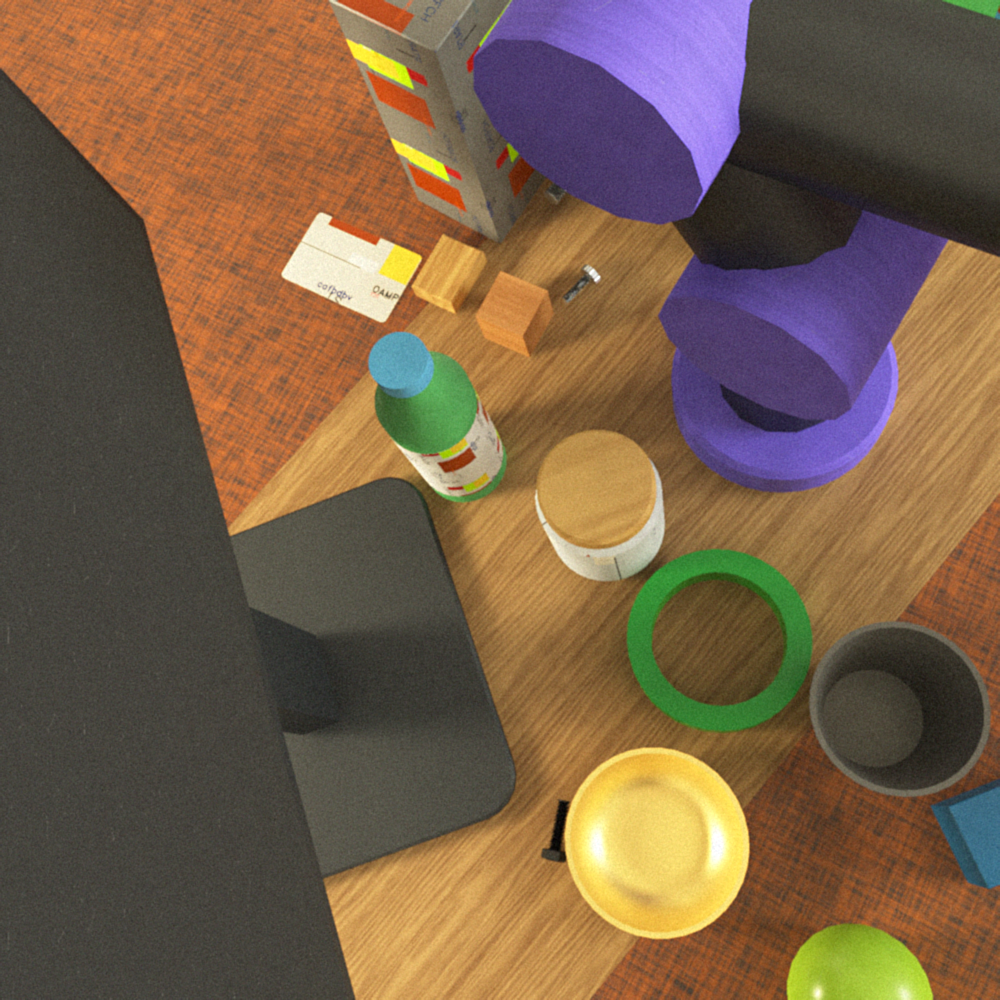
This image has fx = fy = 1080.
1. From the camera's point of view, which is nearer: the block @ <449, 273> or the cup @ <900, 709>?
cup
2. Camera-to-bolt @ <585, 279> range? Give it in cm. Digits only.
69.9
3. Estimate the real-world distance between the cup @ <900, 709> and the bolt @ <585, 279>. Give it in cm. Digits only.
32.5
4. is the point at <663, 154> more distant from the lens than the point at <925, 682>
No
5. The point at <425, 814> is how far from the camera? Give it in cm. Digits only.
62.6
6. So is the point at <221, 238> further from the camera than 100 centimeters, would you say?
No
